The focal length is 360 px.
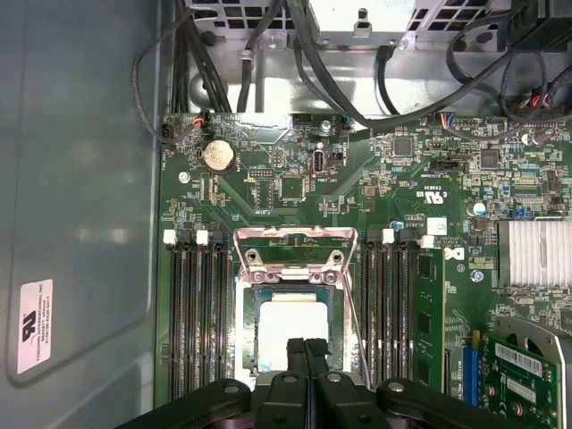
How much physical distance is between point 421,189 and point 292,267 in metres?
0.100

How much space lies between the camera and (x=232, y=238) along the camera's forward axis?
0.233m

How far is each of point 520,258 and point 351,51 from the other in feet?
0.592

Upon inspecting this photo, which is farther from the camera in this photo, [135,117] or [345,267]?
[345,267]

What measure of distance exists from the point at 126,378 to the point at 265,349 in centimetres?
8.2

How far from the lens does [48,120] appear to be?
0.426ft

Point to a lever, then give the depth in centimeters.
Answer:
(363, 358), 22.8 centimeters

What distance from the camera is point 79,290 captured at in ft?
0.500

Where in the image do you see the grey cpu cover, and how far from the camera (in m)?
(295, 259), 0.234 m

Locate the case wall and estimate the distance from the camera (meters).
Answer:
(81, 179), 0.153 meters

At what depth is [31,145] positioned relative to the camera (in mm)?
122

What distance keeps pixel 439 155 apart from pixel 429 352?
12.7 cm

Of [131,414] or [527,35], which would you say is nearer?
[527,35]

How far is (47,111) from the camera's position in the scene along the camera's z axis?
0.424ft

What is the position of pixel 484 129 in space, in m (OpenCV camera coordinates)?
(0.136, -0.060, 0.238)

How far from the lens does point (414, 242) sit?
226 mm

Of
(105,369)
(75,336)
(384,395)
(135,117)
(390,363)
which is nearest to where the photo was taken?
(384,395)

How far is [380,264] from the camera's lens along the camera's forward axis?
0.755 ft

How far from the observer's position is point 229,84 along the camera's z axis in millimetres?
257

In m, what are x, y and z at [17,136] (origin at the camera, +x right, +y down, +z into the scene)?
(-0.087, -0.027, 0.115)
